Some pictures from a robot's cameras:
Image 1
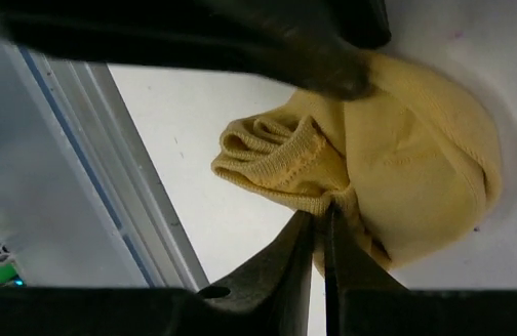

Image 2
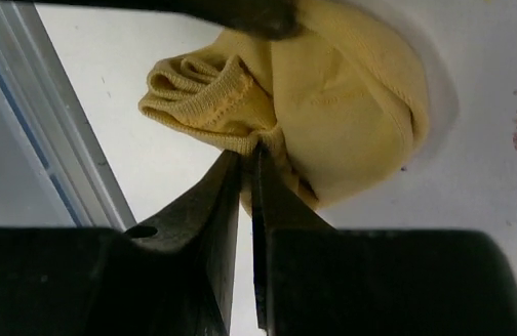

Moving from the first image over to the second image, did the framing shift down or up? Down.
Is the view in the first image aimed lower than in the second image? No.
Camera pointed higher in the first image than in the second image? Yes.
